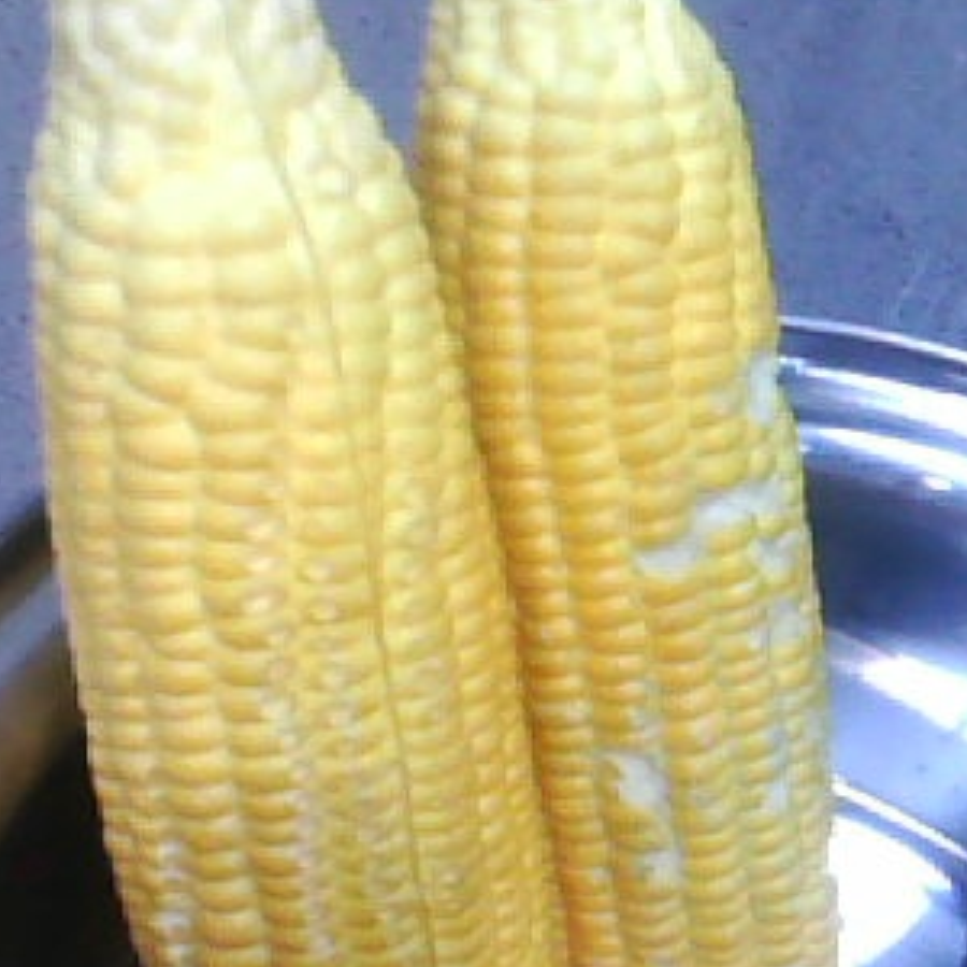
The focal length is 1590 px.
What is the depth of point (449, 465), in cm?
16.3
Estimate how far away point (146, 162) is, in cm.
14.1
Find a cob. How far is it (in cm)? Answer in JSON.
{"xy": [285, 594], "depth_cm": 15.5}
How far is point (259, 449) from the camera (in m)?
0.15
